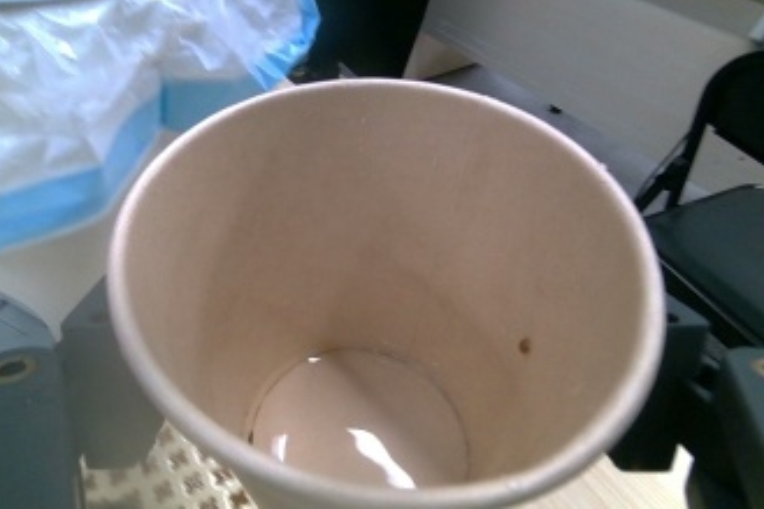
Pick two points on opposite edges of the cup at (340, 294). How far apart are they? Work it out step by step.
Real size: about 6.9 cm
Endpoints: (107, 294), (662, 294)
Size in pixels = 662 - 107 = 555 px
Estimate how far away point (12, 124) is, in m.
0.164
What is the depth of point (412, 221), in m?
0.114
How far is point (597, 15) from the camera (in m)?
1.309
